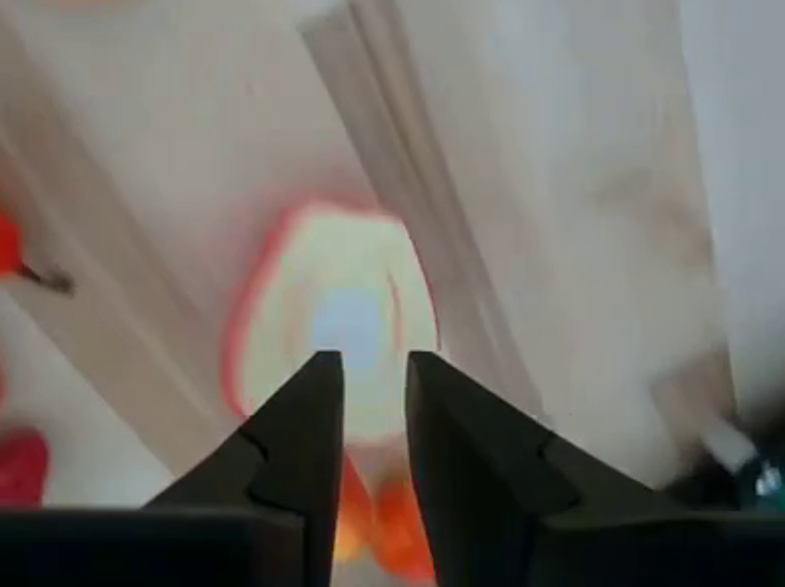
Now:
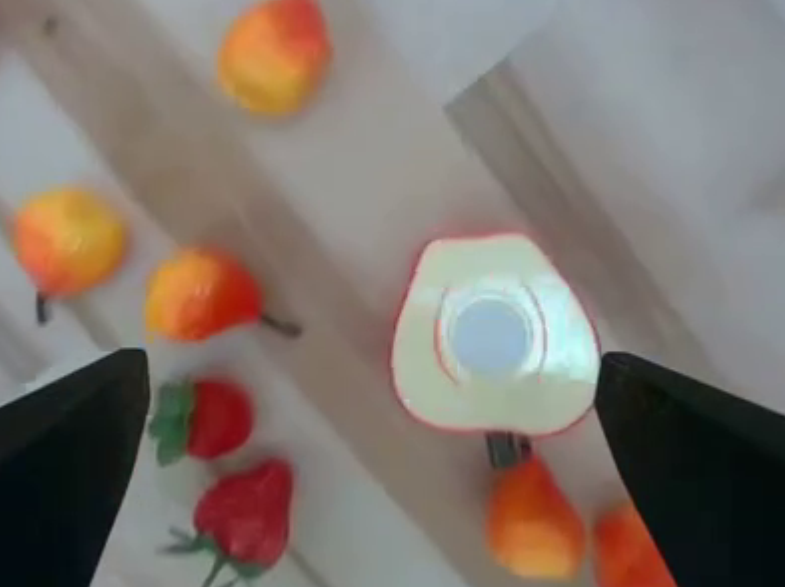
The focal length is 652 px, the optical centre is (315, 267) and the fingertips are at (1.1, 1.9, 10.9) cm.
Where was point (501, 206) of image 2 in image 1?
[347, 165]
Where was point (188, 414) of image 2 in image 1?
out of view
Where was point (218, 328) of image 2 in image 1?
out of view
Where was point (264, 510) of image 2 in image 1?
[8, 494]
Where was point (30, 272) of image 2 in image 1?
out of view
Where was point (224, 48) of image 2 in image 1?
out of view
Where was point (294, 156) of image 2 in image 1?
[84, 56]
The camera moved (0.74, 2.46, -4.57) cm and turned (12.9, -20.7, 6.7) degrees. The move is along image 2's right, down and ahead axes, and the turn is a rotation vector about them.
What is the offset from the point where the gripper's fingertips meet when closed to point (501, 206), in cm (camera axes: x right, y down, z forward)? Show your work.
Same point in image 1: (347, 165)
Lens distortion: small
With the camera's turn undone = (347, 165) rotated by (-12.9, 20.7, -6.7) degrees = (593, 294)
Parallax in x = 593 - 501 = 92 px
Pixels from centre = 593 - 315 = 278 px
Depth = (focal length × move right - pixels from centre × move ahead) / parallax = (652 × 0.74 - 278 × (-4.57)) / 92 = (482.48 - (-1270.46)) / 92 = 1752.94 / 92 = 19.1 cm
Right of the camera = (x - centre x) × depth / focal length = (501 - 315) × 19.1 / 652 = 5.4 cm
Down from the camera = (y - centre y) × depth / focal length = (206 - 267) × 19.1 / 652 = -1.8 cm
From the fingertips = (right, down, depth) - fingertips = (5.4, -1.8, 19.1) - (1.1, 1.9, 10.9) = (4.3, -3.7, 8.2) cm
Between the fingers? no
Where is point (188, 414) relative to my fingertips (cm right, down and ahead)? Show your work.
Same point in image 1: out of view, so can't triangulate
Depth by eye ≈ 20.0 cm
Right of the camera = (x - centre x) × depth / focal length = (188 - 315) × 20.0 / 652 = -3.9 cm
Down from the camera = (y - centre y) × depth / focal length = (414 - 267) × 20.0 / 652 = 4.5 cm
From the fingertips = (right, down, depth) - fingertips = (-3.9, 4.5, 20.0) - (1.1, 1.9, 10.9) = (-5.0, 2.6, 9.1) cm
Between the fingers? no
